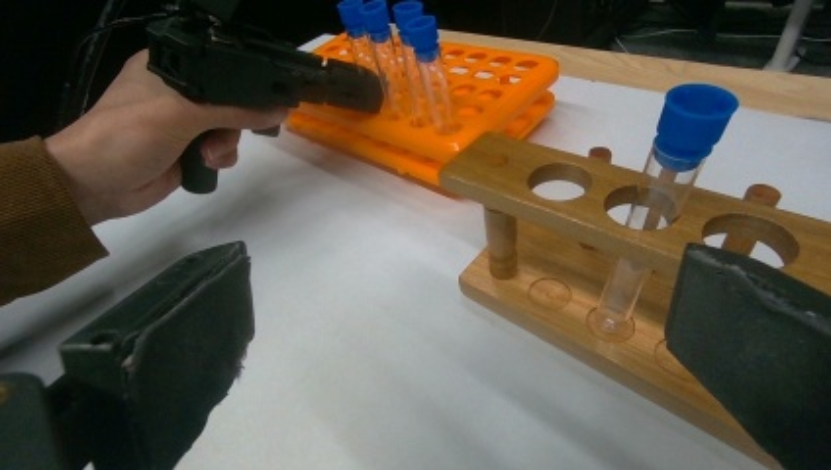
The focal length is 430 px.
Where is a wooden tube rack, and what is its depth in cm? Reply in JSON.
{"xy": [536, 277], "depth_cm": 21.6}
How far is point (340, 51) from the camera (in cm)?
40.9
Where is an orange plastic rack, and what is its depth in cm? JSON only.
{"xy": [500, 81], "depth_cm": 30.4}
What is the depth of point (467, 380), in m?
0.200
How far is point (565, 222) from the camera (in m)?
0.145
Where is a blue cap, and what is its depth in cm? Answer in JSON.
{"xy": [700, 104], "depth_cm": 11.1}
